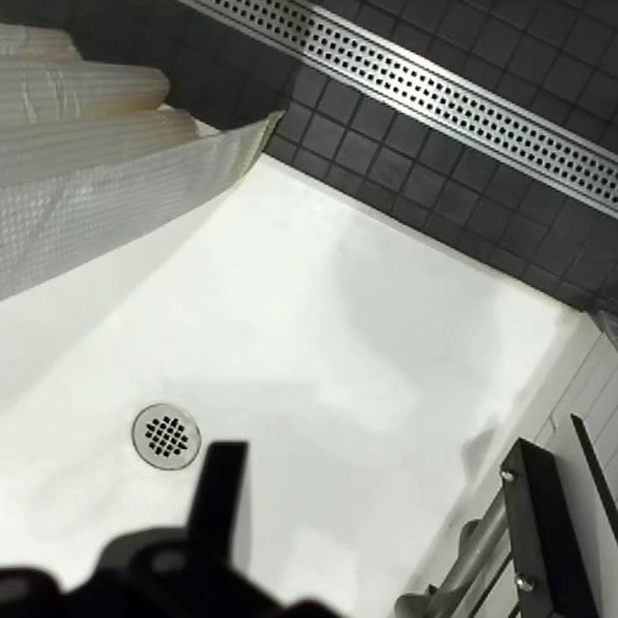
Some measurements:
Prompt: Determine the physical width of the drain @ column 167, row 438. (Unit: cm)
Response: ~12.1 cm

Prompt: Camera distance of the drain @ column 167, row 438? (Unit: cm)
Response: ~148.6 cm

